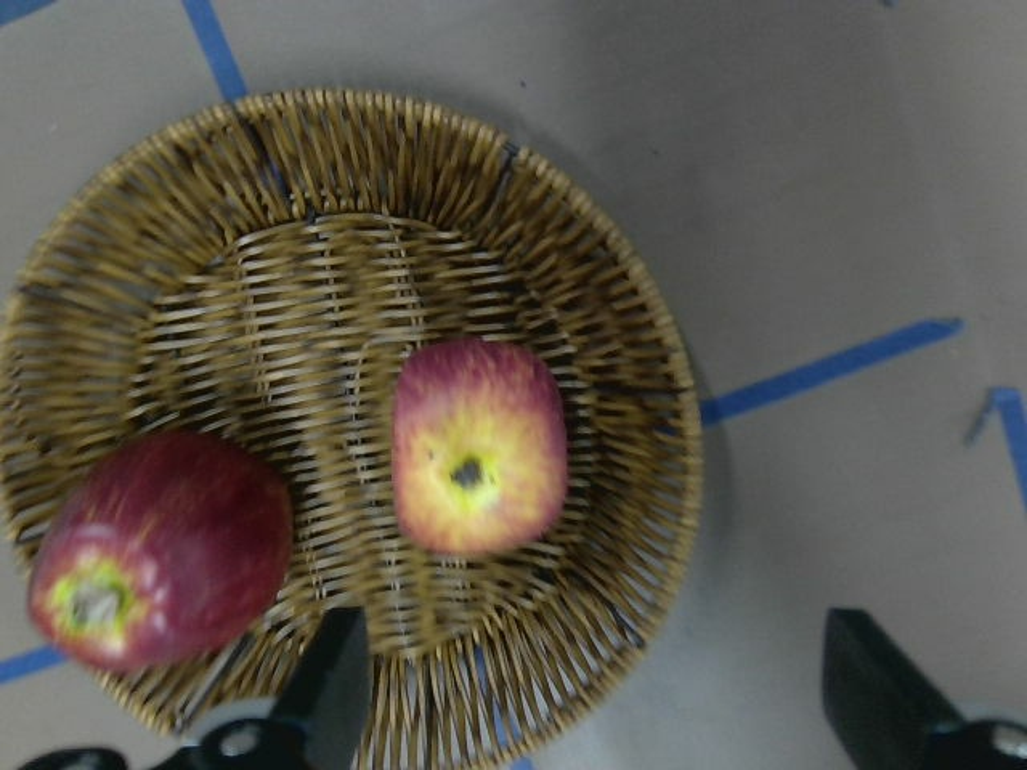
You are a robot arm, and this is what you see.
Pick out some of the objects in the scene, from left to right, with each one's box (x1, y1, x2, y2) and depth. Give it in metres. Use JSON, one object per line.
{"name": "wicker basket", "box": [0, 90, 701, 770], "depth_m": 0.279}
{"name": "red apple", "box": [27, 432, 292, 672], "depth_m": 0.224}
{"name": "red apple", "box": [392, 338, 568, 555], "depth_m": 0.224}

